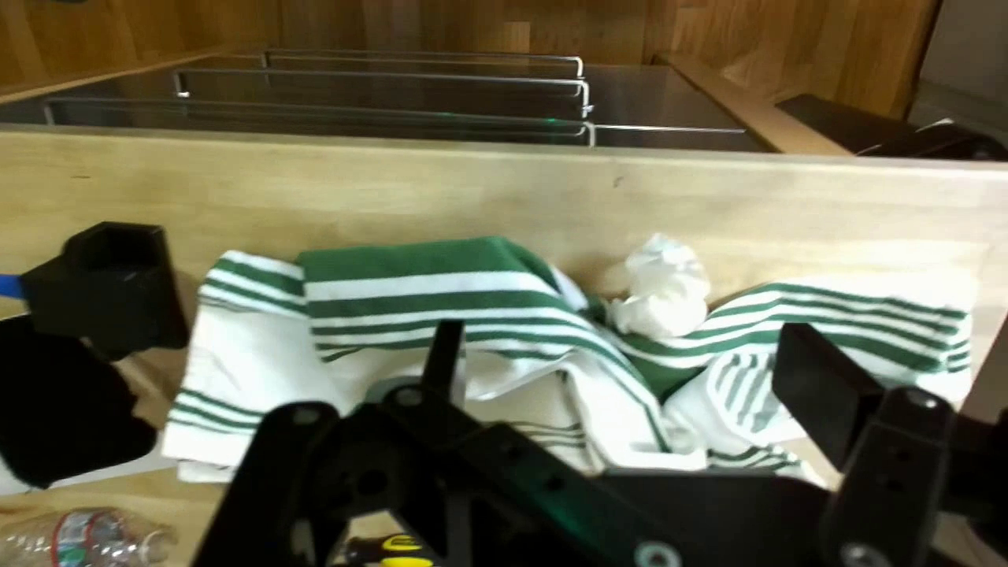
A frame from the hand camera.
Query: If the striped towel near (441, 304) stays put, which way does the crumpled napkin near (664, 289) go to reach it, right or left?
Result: left
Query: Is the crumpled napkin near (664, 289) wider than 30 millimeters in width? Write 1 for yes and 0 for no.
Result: 1
